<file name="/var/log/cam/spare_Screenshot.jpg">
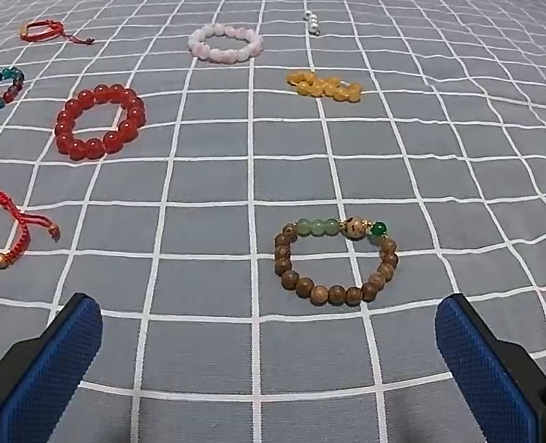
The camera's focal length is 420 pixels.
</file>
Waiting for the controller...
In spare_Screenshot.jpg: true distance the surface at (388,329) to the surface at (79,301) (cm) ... 13
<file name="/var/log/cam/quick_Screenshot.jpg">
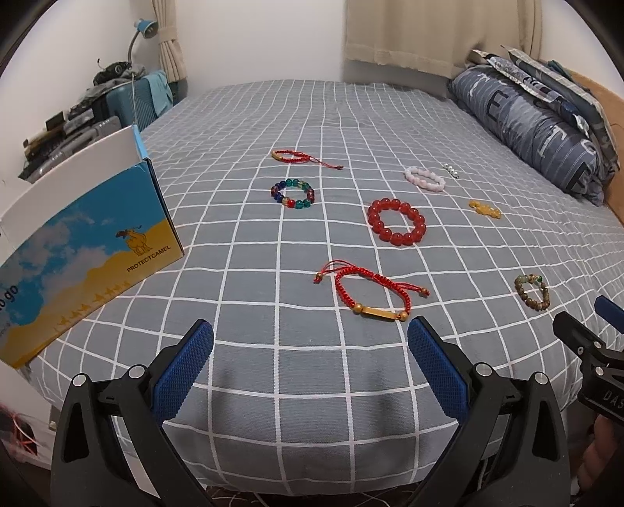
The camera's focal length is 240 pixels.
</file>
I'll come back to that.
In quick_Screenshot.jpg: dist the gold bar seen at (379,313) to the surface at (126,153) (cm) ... 43
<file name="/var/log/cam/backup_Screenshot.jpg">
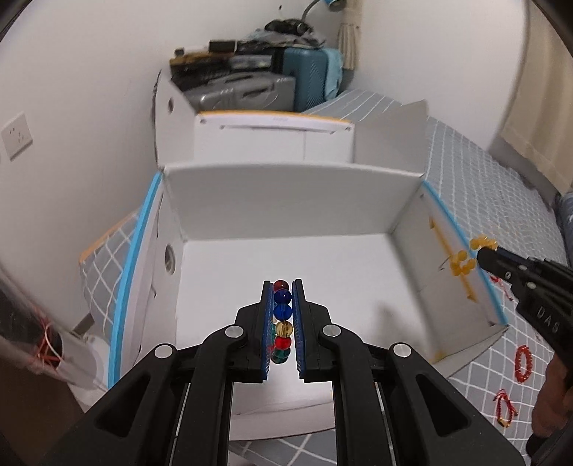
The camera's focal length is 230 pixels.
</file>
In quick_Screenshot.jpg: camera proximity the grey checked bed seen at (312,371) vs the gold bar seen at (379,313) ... grey checked bed
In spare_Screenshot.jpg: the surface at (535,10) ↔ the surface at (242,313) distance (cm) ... 68
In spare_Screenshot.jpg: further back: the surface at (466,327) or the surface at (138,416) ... surface at (138,416)
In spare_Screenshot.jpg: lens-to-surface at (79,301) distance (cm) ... 10
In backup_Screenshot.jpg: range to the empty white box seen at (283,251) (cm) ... 31
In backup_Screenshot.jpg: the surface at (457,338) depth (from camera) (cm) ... 20
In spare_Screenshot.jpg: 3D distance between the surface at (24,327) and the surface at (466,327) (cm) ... 19
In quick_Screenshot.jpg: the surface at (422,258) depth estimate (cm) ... 23
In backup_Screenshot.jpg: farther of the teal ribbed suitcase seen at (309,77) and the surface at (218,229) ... teal ribbed suitcase seen at (309,77)
